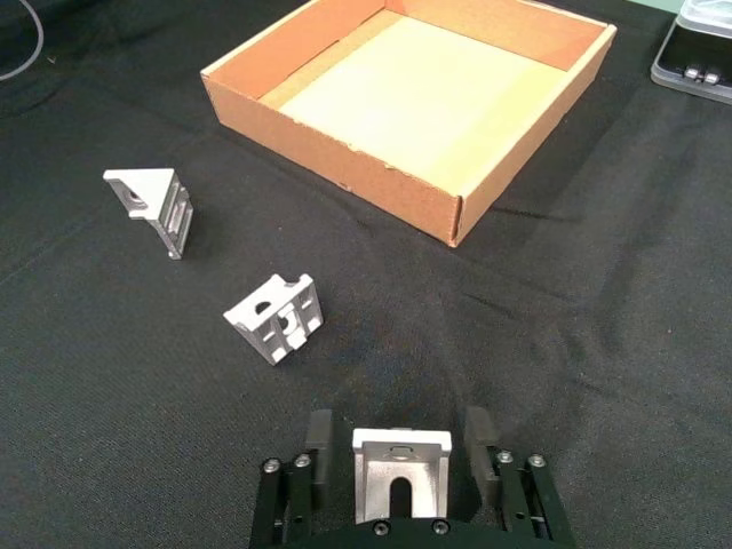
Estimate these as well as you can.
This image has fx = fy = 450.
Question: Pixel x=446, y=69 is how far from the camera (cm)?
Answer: 35.2

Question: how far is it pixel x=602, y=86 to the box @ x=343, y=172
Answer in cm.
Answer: 21.6

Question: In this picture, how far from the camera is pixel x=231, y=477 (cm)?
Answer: 19.3

